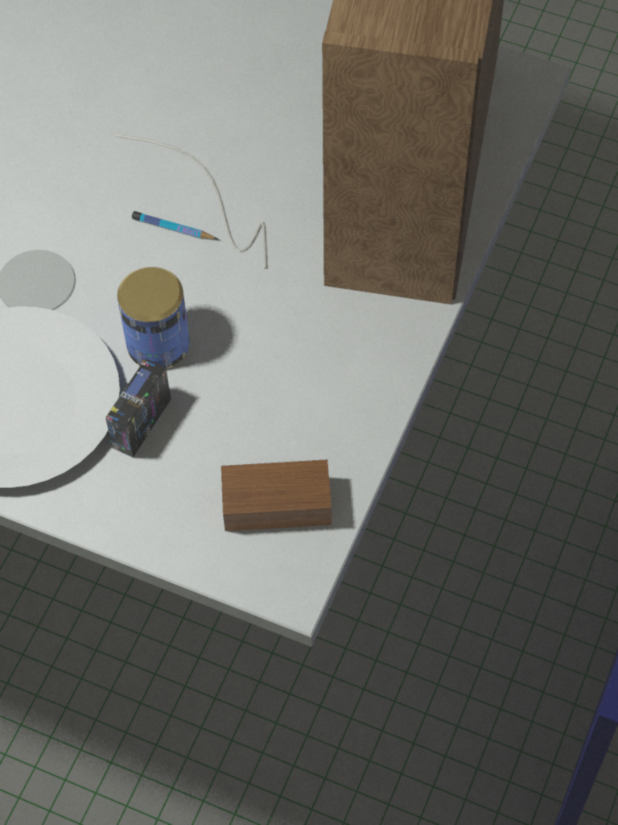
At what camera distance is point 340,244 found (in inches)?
77.14

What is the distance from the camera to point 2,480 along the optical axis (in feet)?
6.196

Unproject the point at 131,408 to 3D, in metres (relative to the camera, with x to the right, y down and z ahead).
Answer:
(-0.195, -0.005, 1.874)

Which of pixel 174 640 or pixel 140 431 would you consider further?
pixel 174 640

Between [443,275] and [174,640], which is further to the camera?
[174,640]

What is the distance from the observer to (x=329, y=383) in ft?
6.460

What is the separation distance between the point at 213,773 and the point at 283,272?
0.927 m

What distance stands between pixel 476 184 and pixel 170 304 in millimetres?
451

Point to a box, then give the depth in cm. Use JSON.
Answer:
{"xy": [138, 408], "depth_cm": 187.4}

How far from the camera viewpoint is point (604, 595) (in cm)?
276.2

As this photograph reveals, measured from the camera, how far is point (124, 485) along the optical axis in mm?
1905

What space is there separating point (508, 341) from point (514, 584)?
0.469 m

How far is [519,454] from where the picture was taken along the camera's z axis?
2.896m

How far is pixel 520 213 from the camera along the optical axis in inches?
124.09

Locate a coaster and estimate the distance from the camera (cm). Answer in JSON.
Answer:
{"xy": [36, 280], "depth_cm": 204.2}

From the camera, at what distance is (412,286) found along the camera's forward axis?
2004 millimetres

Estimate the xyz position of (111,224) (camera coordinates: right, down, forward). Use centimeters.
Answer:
(-24.1, -23.0, 208.8)

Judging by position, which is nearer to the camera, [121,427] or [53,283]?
[121,427]

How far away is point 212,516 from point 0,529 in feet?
3.402
